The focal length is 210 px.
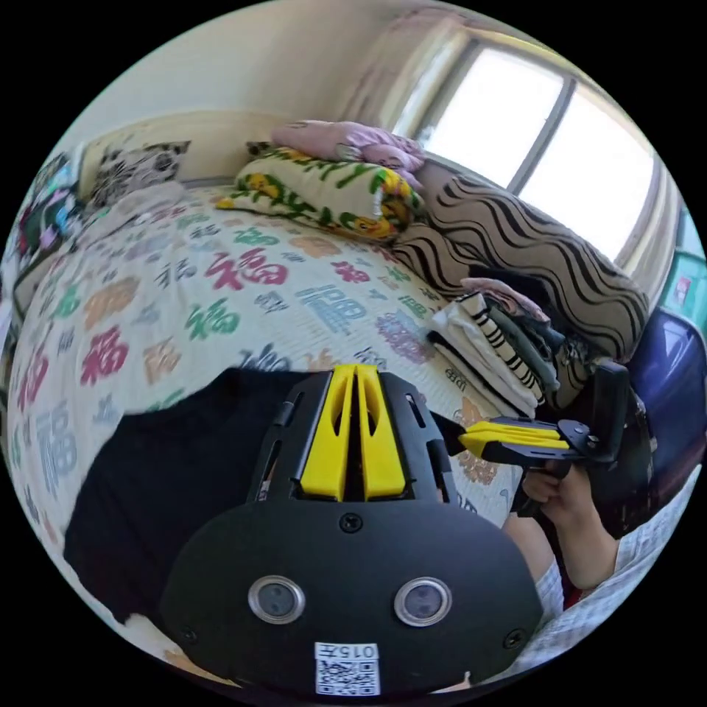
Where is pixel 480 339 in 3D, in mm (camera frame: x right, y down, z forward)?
(324, -56, 479)

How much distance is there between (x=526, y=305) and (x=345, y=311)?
1.639ft

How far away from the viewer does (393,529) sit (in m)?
0.044

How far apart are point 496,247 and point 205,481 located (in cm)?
109.6

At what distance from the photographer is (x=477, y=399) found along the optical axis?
1.654 ft

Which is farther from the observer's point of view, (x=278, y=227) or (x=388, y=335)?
(x=278, y=227)

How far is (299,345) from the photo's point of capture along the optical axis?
0.401 meters

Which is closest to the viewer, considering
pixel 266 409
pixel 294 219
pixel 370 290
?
pixel 266 409

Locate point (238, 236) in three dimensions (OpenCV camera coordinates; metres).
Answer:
(-0.417, -0.446, 0.586)

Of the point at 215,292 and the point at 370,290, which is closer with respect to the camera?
the point at 215,292

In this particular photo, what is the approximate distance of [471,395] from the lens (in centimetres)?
50.6

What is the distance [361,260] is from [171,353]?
711 millimetres

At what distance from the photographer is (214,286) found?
16.18 inches

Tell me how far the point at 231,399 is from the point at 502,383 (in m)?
0.616

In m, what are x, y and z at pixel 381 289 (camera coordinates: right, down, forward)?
(0.085, -0.238, 0.662)

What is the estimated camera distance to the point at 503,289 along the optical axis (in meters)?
0.490

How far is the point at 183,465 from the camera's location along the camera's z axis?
0.203 metres

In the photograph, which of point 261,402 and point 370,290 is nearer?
point 261,402

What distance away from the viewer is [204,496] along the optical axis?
0.193 m

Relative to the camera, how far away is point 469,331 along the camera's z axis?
480mm

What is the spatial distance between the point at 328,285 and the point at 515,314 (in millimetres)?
543

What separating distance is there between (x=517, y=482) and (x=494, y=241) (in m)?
0.864

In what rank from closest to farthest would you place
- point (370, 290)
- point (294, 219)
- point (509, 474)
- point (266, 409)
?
point (266, 409) < point (509, 474) < point (370, 290) < point (294, 219)
